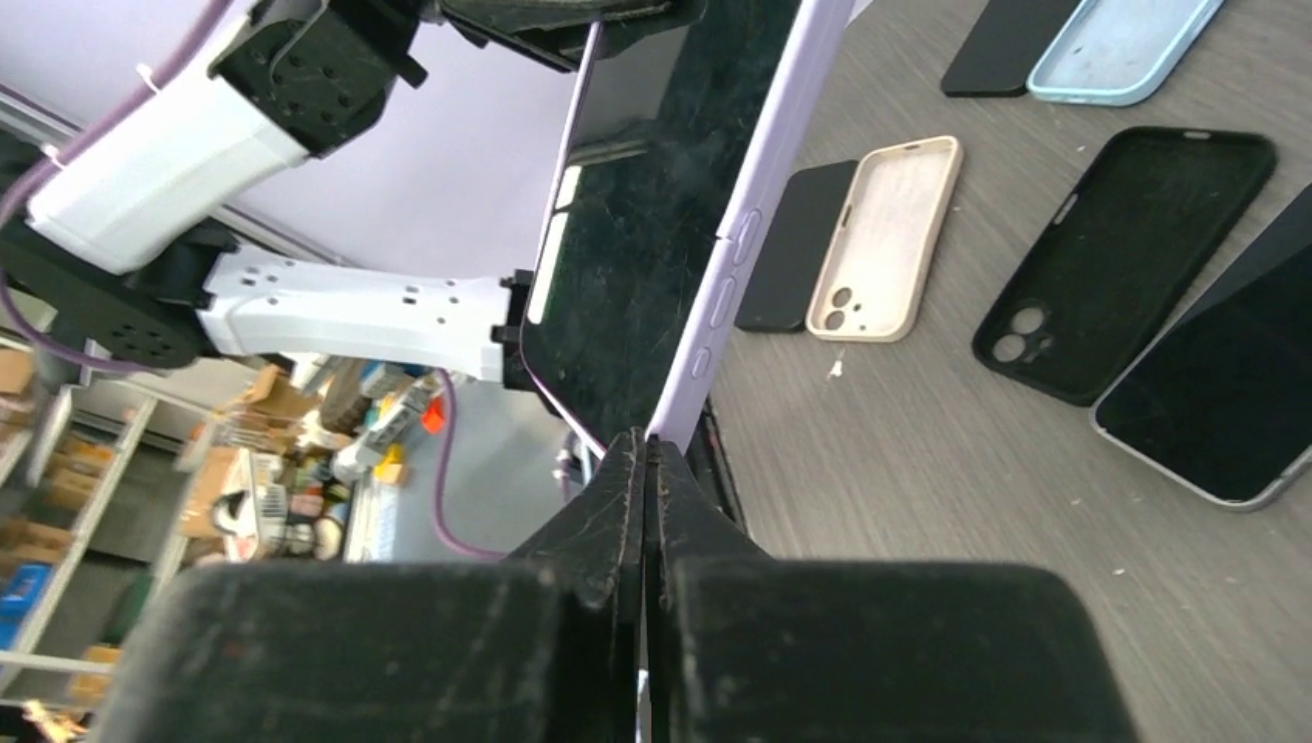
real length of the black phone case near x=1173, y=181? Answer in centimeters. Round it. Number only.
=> 15
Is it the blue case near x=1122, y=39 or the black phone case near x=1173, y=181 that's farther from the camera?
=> blue case
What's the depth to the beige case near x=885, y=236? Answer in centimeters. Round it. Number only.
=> 46
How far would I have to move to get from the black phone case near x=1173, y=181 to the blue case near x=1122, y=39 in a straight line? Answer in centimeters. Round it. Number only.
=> 11
